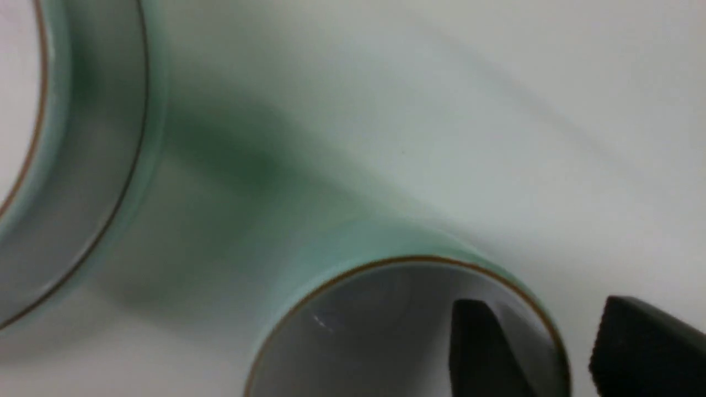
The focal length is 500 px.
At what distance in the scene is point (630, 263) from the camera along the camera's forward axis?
202 millimetres

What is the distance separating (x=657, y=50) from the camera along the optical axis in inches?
7.38

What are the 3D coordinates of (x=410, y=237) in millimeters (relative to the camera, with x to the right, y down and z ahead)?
(17, 11, 188)

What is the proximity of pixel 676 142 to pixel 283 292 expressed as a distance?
16.2cm

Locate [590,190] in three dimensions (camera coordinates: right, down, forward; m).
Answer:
(0.088, -0.007, 0.194)

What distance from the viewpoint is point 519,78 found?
7.19 inches

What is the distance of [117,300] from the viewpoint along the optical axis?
181mm

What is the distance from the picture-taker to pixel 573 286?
0.659ft

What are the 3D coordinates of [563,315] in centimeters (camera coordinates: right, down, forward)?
(8.1, 4.3, 20.3)

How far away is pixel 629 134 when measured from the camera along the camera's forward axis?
19.2 cm

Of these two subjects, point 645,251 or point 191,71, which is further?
point 645,251

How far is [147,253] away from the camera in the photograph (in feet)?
0.587

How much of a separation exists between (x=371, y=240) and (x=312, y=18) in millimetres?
81

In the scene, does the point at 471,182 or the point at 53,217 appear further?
the point at 471,182

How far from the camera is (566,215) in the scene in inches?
7.66

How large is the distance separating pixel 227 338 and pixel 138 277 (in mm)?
39

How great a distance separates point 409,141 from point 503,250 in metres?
0.057

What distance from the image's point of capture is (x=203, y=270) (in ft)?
0.598

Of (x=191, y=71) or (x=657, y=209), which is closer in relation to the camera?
(x=191, y=71)

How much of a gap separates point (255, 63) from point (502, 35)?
0.088 metres

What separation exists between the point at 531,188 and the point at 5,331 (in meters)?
0.198
